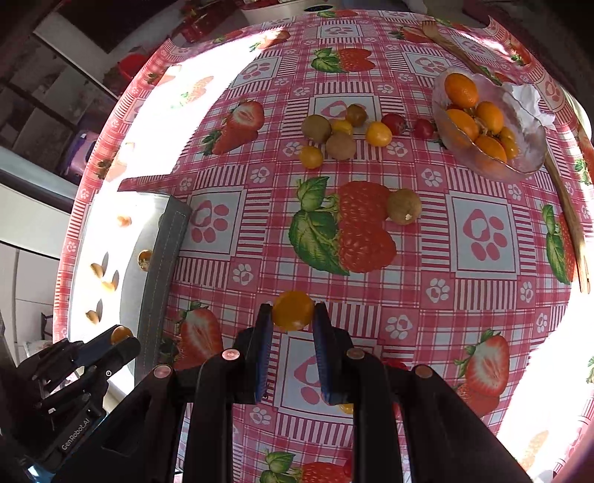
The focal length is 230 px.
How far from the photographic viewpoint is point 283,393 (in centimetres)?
15.8

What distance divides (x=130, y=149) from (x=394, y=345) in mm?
472

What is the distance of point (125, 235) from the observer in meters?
0.246

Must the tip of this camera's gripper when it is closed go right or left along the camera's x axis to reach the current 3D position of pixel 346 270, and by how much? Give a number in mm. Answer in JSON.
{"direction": "right", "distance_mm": 40}

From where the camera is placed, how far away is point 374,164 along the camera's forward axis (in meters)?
0.177

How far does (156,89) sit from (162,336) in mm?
481

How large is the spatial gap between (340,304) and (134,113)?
0.498 meters

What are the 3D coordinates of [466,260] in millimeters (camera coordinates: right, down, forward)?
(136, 5, 140)

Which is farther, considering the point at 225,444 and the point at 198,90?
the point at 198,90

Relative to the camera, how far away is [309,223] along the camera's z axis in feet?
0.597

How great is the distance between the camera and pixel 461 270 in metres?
0.140

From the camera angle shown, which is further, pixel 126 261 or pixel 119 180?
pixel 119 180

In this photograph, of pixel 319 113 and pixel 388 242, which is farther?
pixel 319 113

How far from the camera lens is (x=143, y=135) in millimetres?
305

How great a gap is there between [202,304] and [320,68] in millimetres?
310

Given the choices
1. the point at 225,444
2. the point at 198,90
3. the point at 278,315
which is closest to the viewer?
the point at 225,444

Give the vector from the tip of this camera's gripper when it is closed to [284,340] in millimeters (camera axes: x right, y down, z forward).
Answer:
(-6, 30, 38)

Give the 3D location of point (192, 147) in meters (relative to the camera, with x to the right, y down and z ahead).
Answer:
(-0.125, -0.134, 0.248)

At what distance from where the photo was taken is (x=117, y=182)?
292 millimetres

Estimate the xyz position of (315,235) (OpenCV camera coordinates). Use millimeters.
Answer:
(19, -14, 178)

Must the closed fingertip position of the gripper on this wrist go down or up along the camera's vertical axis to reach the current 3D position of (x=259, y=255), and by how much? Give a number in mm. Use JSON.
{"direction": "up", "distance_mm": 35}

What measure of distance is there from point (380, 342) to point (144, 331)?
0.206m

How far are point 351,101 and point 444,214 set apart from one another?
150 millimetres

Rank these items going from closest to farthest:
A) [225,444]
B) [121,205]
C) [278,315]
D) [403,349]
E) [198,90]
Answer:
[225,444], [278,315], [403,349], [121,205], [198,90]

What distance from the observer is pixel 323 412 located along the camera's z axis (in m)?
0.146

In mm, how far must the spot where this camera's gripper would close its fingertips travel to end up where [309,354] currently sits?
51

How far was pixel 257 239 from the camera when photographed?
19.2 cm
